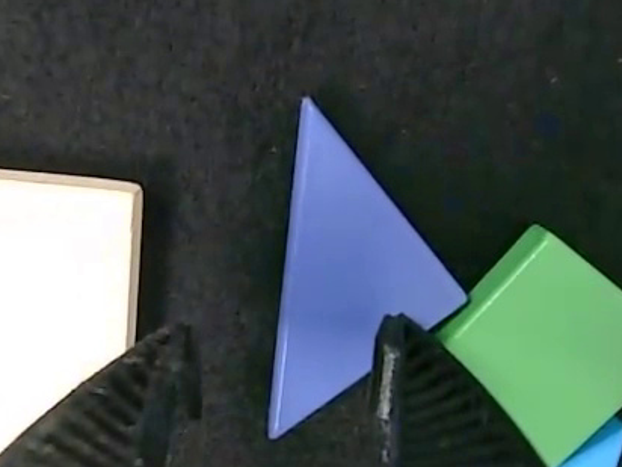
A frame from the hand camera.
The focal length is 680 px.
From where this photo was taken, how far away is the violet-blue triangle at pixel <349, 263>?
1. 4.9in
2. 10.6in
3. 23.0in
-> 1
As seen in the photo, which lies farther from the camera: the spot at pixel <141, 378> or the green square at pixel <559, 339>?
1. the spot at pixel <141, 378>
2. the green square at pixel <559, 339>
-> 2
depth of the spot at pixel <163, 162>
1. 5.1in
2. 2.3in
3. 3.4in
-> 1
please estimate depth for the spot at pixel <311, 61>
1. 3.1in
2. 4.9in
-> 2
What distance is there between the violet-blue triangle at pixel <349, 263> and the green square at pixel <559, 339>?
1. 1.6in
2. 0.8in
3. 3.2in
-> 1
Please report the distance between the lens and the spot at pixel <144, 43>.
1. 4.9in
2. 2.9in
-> 1
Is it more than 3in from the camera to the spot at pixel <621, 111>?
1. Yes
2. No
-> 1
